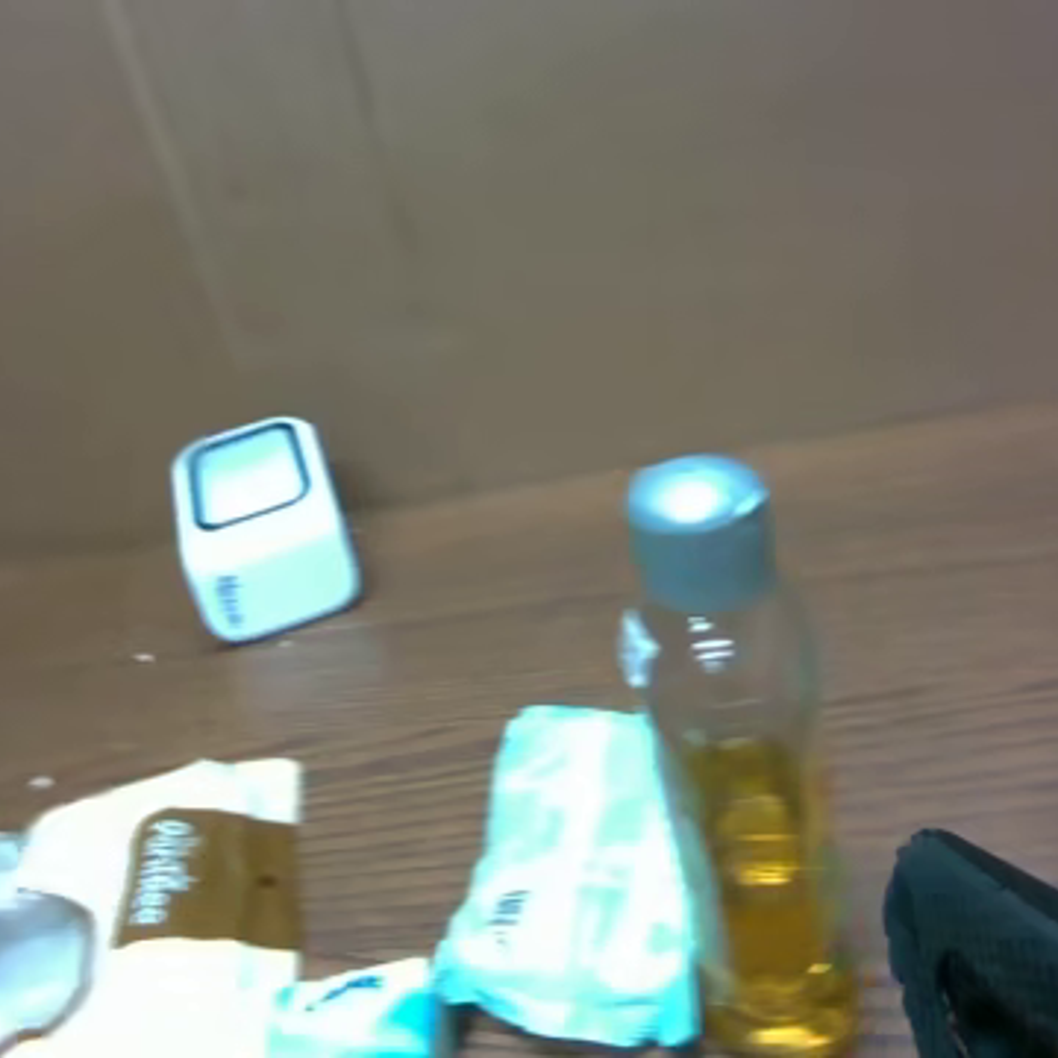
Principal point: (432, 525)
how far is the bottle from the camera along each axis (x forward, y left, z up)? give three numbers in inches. (8.5, -2.6, -2.1)
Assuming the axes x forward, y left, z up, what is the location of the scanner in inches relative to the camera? (21.0, 3.7, -0.1)
